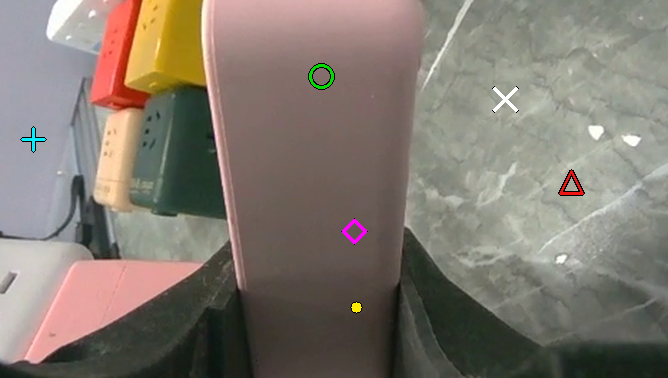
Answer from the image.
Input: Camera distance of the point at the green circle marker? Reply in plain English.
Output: 0.077 m, roughly.
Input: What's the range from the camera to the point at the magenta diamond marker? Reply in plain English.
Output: The depth is 0.095 m.
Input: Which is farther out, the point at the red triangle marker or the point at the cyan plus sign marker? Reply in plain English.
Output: The point at the cyan plus sign marker is further.
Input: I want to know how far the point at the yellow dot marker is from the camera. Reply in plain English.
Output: 0.107 m, roughly.
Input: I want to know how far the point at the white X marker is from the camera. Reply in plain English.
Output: Looks like 0.190 m.
